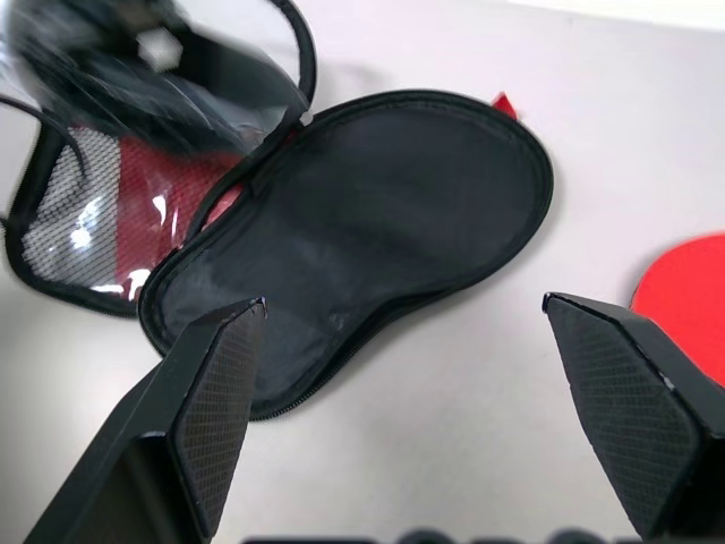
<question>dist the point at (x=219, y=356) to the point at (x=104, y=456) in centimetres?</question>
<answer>Roughly 2.2 cm.</answer>
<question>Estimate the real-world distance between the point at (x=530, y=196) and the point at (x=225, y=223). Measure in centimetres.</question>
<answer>Roughly 18.0 cm.</answer>
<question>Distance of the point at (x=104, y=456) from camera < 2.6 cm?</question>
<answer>Nope.</answer>
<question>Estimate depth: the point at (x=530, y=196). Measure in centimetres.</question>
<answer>Roughly 26.2 cm.</answer>
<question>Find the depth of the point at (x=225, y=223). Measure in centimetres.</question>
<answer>Roughly 26.4 cm.</answer>
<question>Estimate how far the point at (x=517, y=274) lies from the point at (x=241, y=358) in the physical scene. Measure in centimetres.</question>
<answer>Roughly 20.0 cm.</answer>
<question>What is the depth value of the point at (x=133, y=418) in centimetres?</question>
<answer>Roughly 6.1 cm.</answer>
